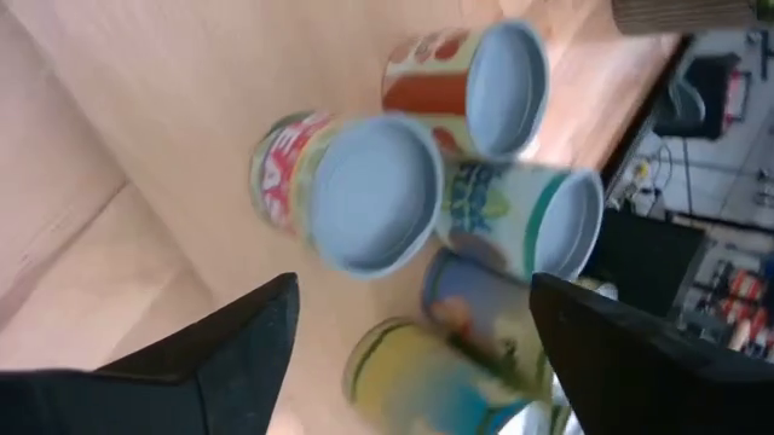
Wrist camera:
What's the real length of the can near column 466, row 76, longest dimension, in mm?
At its longest, the can near column 466, row 76 measures roughly 83 mm.

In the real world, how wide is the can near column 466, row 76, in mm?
The true width of the can near column 466, row 76 is 57 mm.

